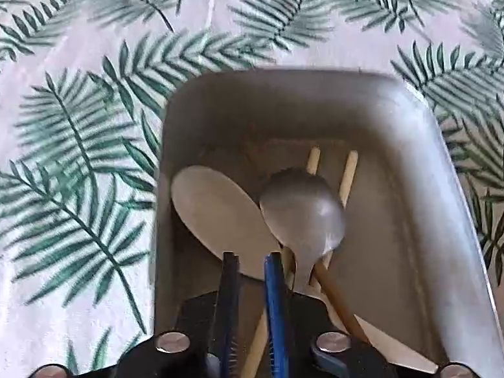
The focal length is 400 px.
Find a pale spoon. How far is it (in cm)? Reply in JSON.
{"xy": [214, 211], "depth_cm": 17.5}
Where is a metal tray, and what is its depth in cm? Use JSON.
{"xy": [467, 218], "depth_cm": 14.0}
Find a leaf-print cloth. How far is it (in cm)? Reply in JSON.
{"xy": [46, 140], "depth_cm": 21.6}
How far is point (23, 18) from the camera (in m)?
0.287
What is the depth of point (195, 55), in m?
0.262
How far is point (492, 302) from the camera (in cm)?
11.9
